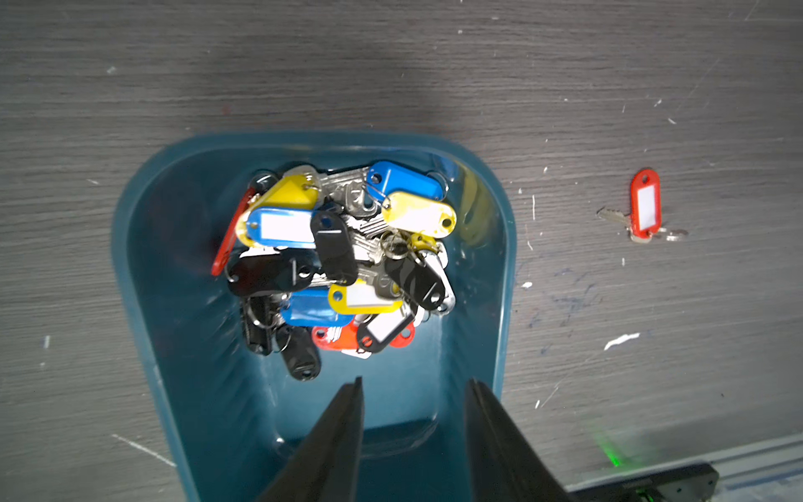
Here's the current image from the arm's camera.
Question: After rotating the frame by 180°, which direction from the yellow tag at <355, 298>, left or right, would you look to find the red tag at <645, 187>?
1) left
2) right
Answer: 1)

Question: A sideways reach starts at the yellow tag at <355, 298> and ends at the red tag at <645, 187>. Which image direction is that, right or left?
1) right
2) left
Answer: 1)

